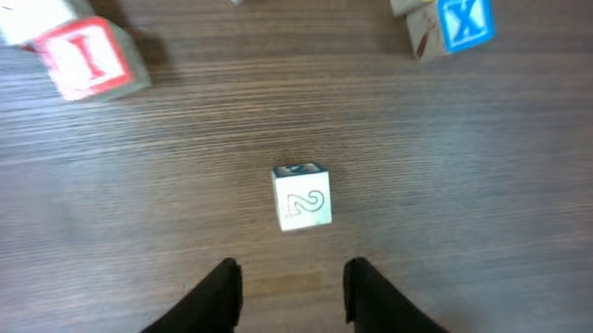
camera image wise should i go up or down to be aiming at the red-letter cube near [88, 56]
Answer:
Move up in the image.
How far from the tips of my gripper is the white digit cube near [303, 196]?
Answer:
It's 2.8in.
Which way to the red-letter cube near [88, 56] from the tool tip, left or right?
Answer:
The red-letter cube near [88, 56]? left.
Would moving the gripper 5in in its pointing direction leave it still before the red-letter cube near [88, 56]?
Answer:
no
